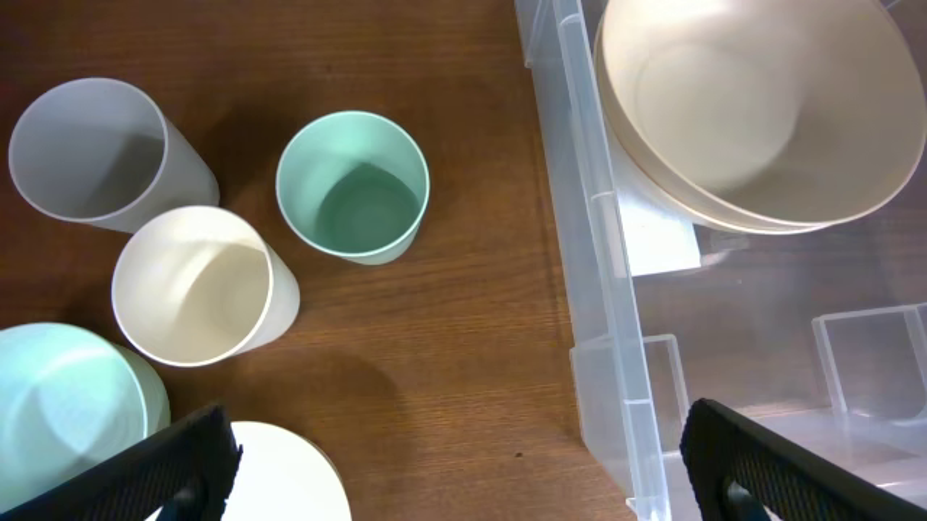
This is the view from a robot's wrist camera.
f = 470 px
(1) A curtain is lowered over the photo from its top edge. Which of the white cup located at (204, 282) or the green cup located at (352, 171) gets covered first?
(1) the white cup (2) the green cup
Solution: 2
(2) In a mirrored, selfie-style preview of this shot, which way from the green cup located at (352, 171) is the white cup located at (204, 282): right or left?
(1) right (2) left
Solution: 1
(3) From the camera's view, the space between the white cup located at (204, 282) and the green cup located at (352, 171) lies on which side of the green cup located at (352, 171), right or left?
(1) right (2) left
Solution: 2
